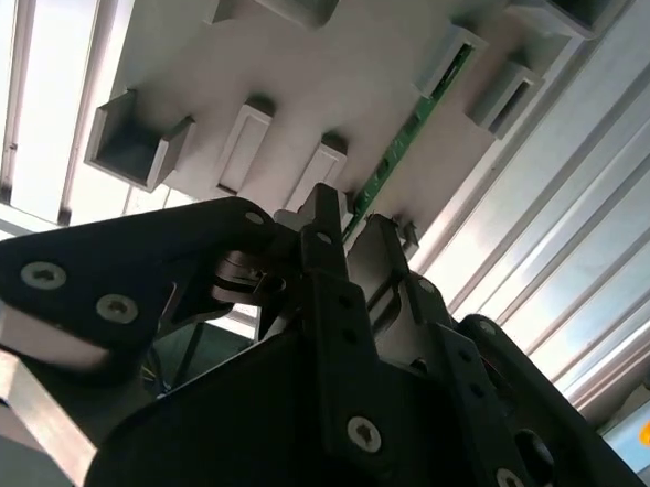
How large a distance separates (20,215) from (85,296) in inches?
11.15

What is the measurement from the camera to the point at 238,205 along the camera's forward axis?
0.12 m

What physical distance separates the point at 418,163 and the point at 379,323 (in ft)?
0.52

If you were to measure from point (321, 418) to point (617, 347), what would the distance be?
1.206ft

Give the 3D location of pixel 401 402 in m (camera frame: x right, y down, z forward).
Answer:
(0.015, 0.031, 0.084)

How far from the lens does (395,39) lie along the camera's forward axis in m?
0.23

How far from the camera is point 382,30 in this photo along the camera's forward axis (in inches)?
8.87

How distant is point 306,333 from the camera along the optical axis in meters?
0.09

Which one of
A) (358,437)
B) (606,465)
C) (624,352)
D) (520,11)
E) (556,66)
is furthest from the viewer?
(624,352)

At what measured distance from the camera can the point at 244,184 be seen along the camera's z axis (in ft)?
0.88

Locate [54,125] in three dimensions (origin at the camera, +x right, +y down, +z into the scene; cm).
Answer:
(-16.5, -7.2, 26.2)

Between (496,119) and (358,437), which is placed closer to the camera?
(358,437)

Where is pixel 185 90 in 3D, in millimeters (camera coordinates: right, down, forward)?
(-78, -85, 243)

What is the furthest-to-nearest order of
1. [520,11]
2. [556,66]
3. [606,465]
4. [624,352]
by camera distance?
[624,352]
[556,66]
[520,11]
[606,465]

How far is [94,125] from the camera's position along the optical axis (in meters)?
0.22

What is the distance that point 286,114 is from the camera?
0.25 meters

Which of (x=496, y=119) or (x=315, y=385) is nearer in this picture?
(x=315, y=385)

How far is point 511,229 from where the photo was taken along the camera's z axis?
29.2 cm

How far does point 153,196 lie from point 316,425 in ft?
0.83

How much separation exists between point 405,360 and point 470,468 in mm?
38

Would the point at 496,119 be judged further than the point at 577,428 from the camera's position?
Yes

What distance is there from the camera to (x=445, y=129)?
0.822 ft

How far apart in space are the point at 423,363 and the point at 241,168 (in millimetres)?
188
